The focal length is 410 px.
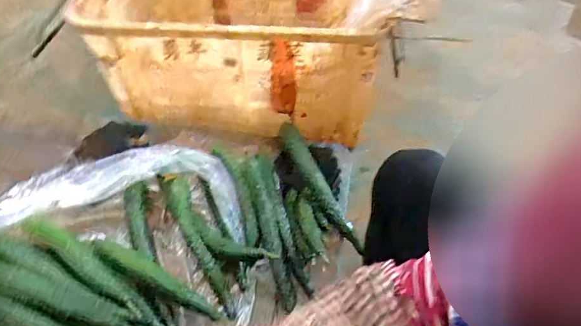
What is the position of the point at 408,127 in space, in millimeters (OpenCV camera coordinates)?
(330, -100, 1132)

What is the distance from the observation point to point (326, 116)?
103.4 centimetres

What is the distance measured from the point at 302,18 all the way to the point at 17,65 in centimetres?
102.9

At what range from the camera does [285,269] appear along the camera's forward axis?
0.690 meters

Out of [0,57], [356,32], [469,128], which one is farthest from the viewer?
[0,57]

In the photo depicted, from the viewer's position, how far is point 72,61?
1.301 m

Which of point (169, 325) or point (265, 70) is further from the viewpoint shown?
point (265, 70)

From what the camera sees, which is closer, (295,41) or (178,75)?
(295,41)

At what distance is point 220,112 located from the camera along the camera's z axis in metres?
1.030

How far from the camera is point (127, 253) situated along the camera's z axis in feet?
2.201

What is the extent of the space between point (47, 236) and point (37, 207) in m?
0.063

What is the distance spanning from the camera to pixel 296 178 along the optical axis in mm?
819

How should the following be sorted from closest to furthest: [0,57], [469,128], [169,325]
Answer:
[169,325] → [469,128] → [0,57]

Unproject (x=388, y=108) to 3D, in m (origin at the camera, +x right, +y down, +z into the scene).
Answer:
(0.253, -0.140, 1.056)

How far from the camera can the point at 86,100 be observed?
1391mm

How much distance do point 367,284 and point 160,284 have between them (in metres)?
0.439

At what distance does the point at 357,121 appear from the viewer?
106.3 cm

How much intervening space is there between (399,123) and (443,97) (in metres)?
0.143

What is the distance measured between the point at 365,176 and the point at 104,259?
0.637 m

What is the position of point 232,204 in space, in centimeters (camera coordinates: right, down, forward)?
(-10.0, 7.4, 73.1)

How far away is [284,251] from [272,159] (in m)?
0.271

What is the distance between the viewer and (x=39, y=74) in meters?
1.313
